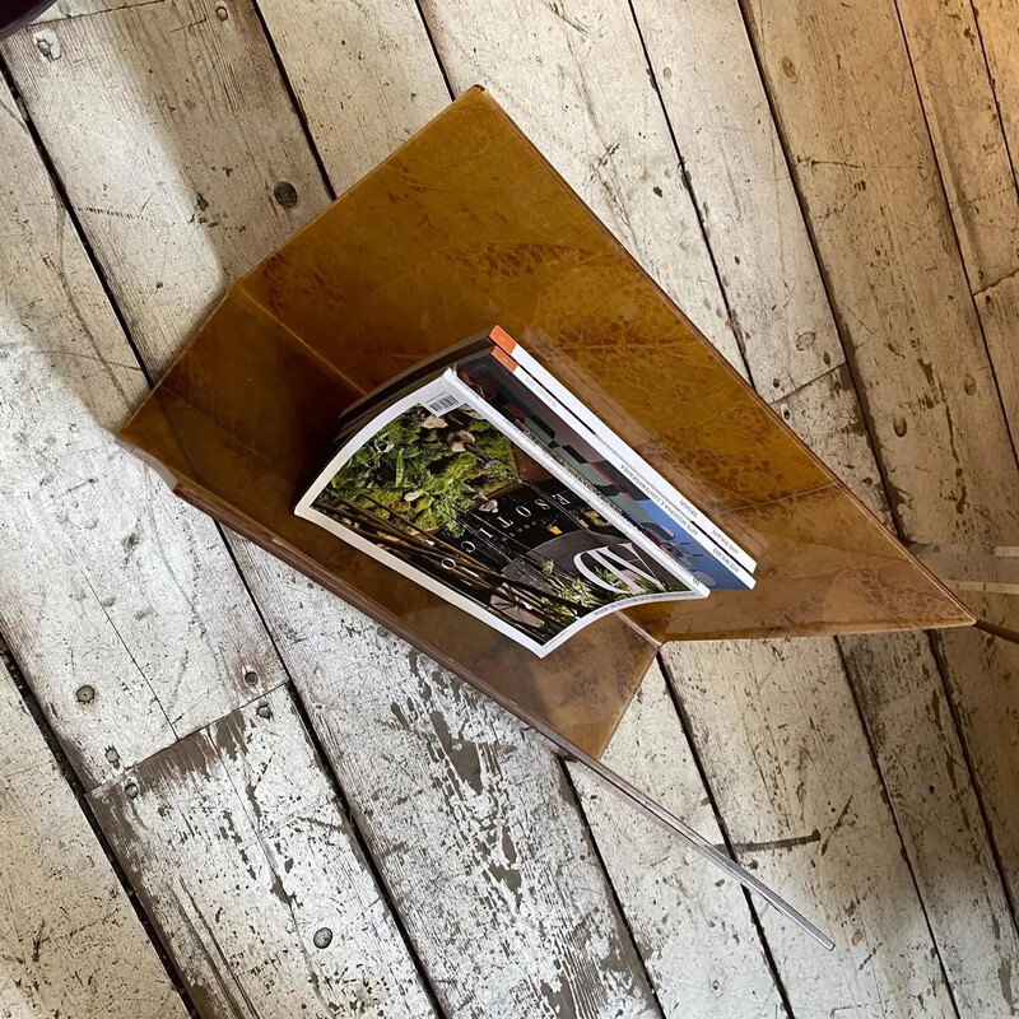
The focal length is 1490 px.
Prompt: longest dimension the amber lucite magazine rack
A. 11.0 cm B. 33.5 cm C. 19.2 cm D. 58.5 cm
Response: D.

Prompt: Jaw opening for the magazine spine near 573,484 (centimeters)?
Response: 1.1 cm.

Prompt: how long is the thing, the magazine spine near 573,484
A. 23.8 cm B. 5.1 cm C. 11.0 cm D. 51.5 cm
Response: A.

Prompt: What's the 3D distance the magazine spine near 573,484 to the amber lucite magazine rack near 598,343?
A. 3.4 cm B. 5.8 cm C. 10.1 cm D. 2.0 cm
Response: C.

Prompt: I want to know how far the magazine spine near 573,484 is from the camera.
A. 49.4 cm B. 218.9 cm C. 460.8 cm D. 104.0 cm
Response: D.

